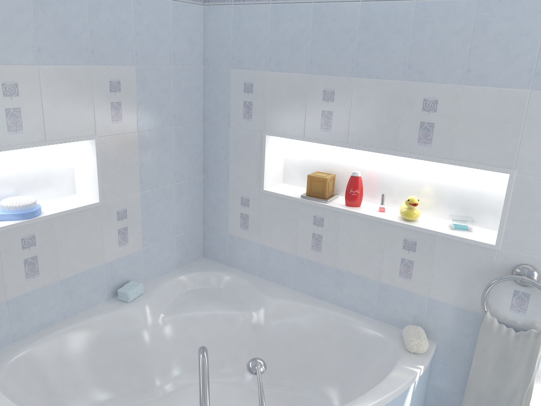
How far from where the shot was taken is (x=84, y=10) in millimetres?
2084

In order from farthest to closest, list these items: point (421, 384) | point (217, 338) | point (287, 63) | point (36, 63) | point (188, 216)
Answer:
1. point (188, 216)
2. point (217, 338)
3. point (287, 63)
4. point (421, 384)
5. point (36, 63)

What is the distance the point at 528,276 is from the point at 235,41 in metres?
1.86

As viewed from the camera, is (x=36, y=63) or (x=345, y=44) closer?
(x=36, y=63)

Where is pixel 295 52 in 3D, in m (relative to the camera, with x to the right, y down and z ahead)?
(0.13, -0.77, 2.39)

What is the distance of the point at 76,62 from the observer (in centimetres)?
210

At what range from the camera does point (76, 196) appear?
2425mm

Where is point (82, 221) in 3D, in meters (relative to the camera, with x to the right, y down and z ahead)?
(-0.93, 0.09, 2.30)

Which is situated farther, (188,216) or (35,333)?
(188,216)

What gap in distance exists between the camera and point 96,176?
2318 mm

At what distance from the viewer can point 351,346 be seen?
2.45 m

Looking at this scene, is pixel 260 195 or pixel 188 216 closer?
pixel 260 195

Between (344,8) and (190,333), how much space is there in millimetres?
1859

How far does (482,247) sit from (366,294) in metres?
0.65

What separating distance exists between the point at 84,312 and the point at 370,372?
58.3 inches

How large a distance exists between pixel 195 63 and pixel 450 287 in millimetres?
1825

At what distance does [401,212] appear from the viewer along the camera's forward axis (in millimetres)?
2288

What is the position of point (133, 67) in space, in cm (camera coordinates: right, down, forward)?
(-69, -68, 236)

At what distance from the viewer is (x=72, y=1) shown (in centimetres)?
203

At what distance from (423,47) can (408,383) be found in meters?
1.44

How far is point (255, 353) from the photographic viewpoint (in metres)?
2.59

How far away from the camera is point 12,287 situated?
2.08m

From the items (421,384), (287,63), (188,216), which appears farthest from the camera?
(188,216)
